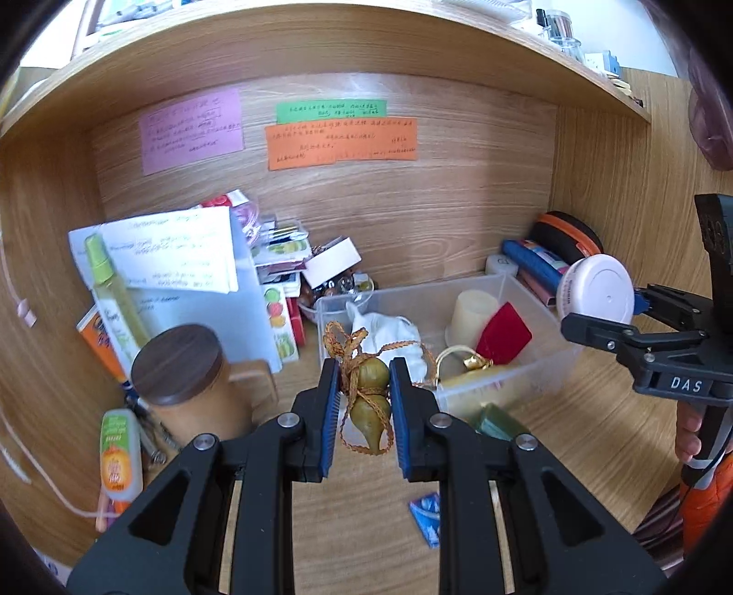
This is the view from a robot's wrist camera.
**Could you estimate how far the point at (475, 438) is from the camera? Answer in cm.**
7

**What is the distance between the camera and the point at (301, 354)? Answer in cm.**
35

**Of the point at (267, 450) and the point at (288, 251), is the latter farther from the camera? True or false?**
True.

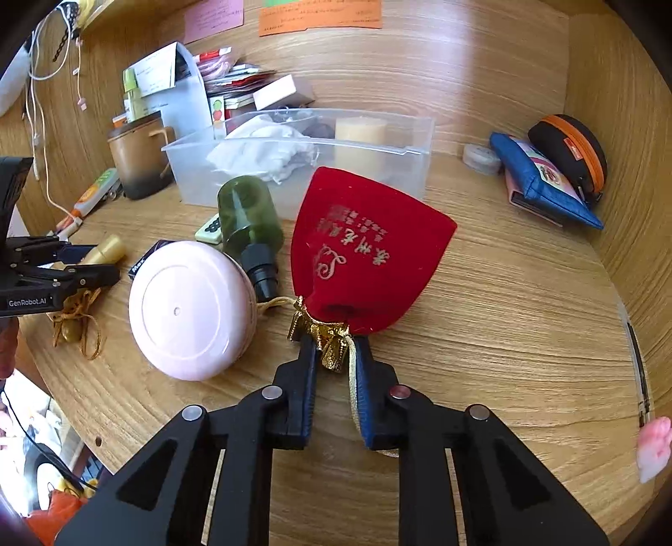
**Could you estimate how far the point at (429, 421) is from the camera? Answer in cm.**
6

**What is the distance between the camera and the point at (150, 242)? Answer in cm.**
21

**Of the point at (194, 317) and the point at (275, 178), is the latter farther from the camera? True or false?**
True.

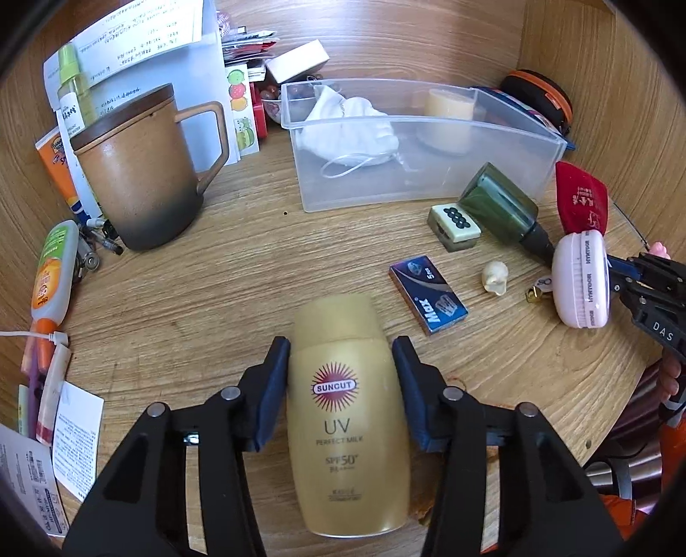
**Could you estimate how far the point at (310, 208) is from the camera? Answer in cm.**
19

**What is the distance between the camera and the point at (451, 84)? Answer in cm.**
36

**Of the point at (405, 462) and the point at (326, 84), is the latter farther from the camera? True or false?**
True.

